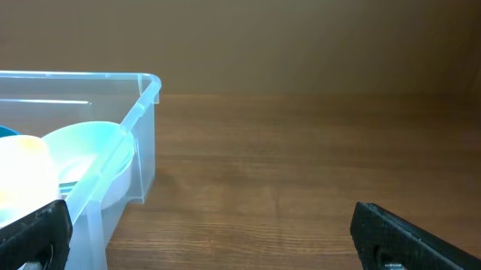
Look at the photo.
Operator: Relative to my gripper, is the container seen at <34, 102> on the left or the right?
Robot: Left
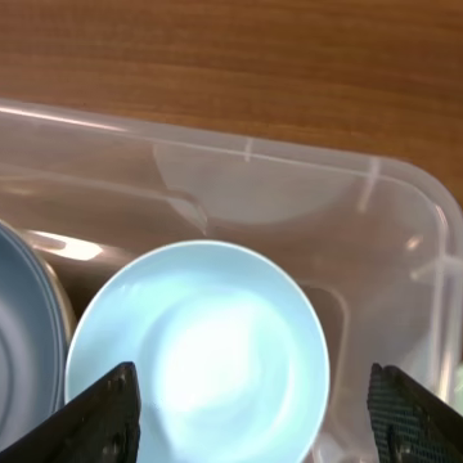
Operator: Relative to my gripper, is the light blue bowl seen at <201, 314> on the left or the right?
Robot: Left
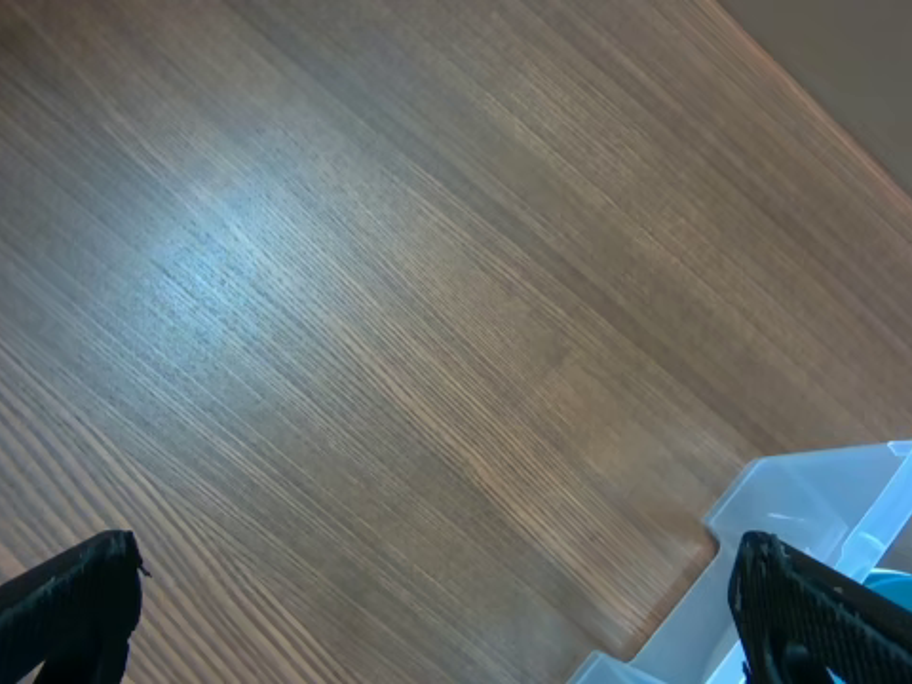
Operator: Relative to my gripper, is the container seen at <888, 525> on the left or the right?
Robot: Right
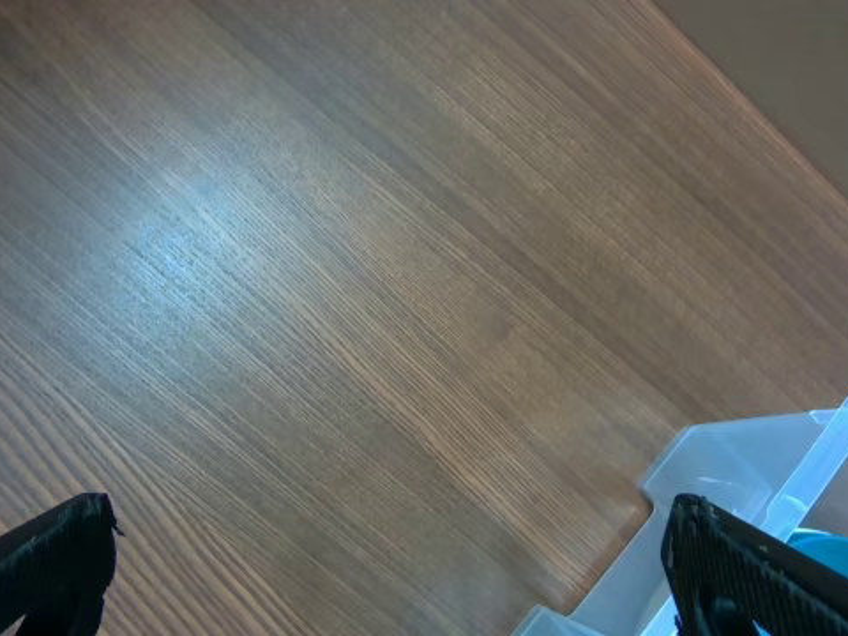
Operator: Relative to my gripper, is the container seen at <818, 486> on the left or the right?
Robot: Right
